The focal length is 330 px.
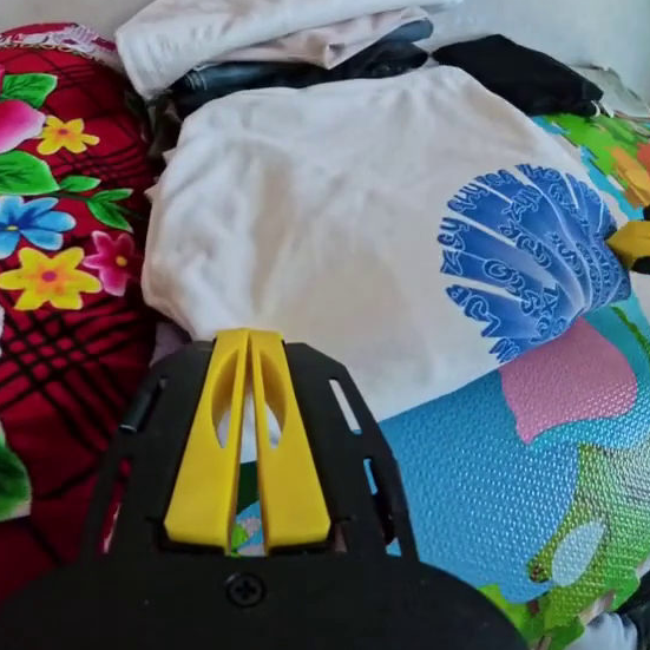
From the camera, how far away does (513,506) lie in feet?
0.936

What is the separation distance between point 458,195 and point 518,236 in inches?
2.70

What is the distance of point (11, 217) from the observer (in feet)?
0.764

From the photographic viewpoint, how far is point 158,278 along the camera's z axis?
0.272 metres

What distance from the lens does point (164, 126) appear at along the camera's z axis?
420 mm

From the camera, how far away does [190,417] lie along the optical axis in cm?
8.0

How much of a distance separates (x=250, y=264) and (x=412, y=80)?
434 mm

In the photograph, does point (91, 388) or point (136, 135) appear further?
point (136, 135)

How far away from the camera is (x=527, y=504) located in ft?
0.938

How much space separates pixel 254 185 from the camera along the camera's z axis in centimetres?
32.2

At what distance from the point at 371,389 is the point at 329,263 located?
0.345 ft

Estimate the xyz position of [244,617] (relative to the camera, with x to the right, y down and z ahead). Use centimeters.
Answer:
(-1.0, 4.7, 4.0)

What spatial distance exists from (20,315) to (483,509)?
468 mm

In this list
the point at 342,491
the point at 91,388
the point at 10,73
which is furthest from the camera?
the point at 10,73

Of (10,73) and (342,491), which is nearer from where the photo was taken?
(342,491)

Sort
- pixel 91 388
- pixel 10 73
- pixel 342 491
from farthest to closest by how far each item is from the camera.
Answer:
pixel 10 73 > pixel 91 388 > pixel 342 491

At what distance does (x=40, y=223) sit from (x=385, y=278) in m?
0.349

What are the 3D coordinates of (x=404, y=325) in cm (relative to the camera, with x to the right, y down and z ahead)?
(5.9, 0.0, 24.8)

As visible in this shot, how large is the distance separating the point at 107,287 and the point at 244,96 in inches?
12.23

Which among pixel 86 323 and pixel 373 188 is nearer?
pixel 86 323

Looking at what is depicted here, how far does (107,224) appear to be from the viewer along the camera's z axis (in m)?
0.313

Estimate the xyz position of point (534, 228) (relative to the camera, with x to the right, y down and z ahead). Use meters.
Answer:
(0.204, -0.090, 0.282)

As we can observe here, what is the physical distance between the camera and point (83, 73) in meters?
0.360
